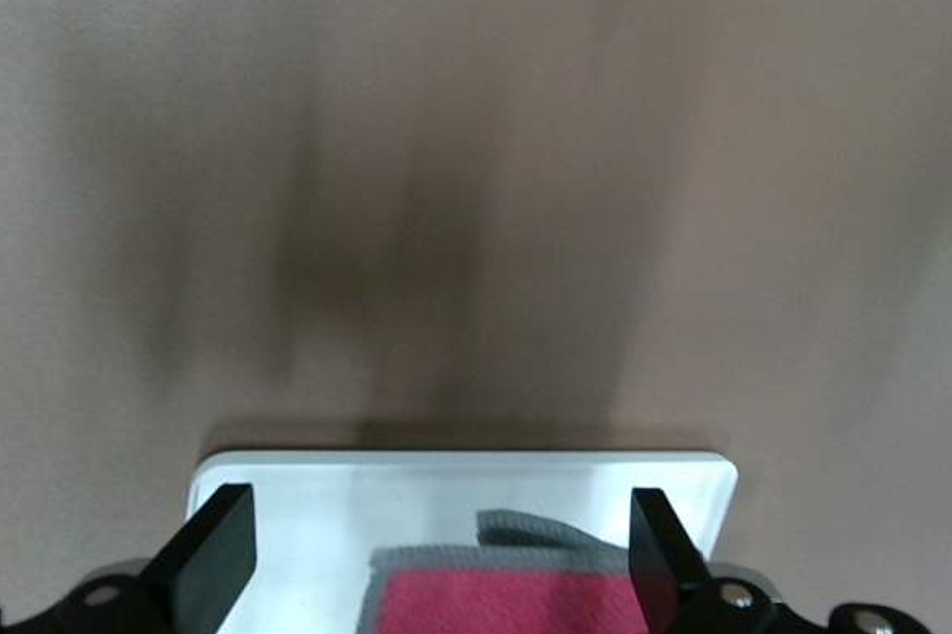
- What tool-frame translation puts the tip on the white tray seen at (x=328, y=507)? A rough figure will do. Say it as you would aloud.
- left five centimetres, then down four centimetres, then forward seven centimetres
